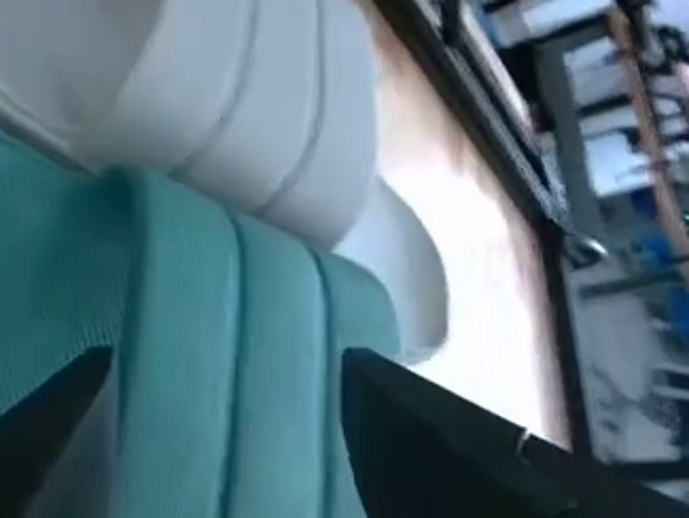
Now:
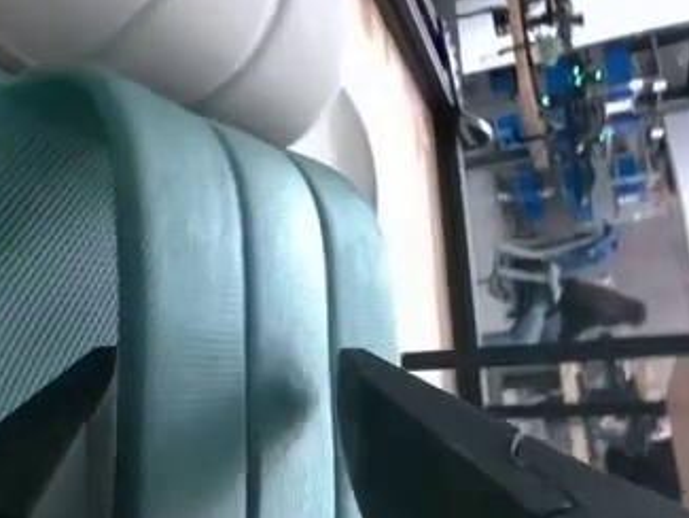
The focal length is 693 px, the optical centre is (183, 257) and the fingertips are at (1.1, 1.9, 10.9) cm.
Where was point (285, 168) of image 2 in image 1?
[294, 250]
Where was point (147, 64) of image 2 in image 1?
[209, 184]
